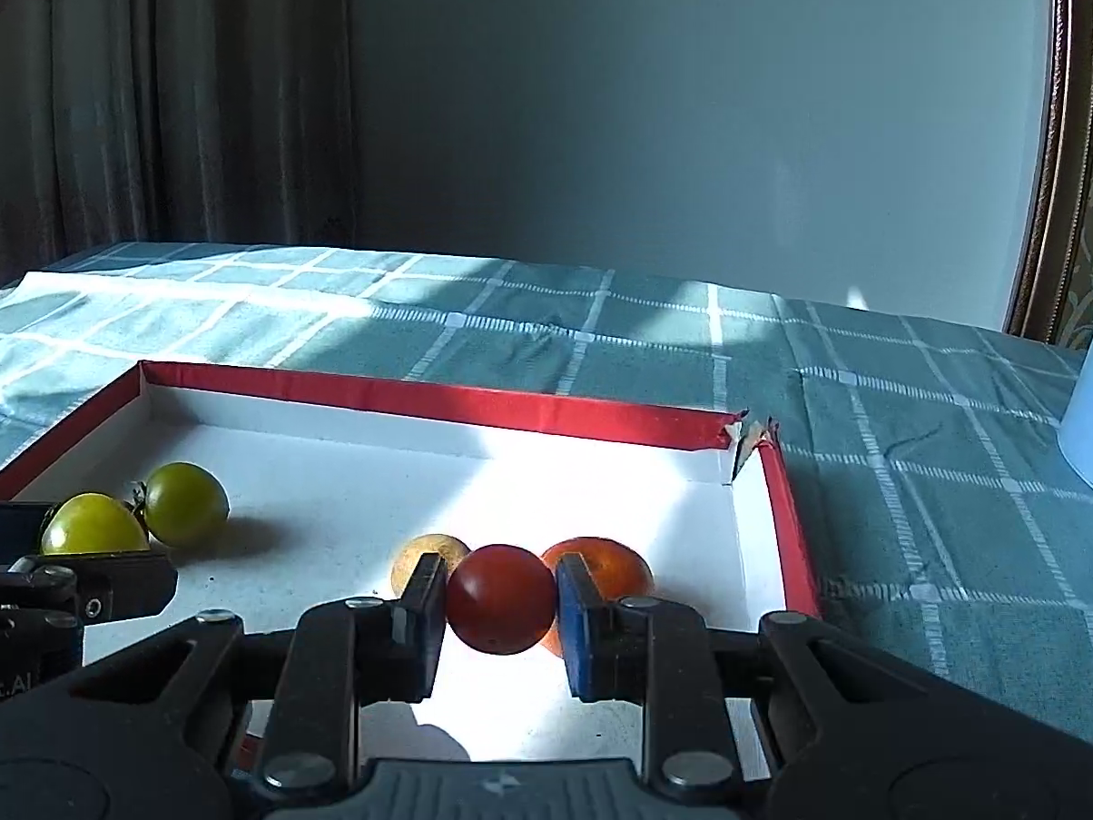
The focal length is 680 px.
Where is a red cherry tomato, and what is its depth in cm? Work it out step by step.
Location: (498, 591)
Edges: (501, 545), (501, 654)
Size in the image = 654 - 545 = 109 px
Real size ≈ 2.2 cm
Distance = focal length · real size / size in the image = 680 · 2.2 / 109 = 13.7 cm
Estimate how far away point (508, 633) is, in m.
0.13
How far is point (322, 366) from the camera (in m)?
0.41
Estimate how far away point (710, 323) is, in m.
0.49
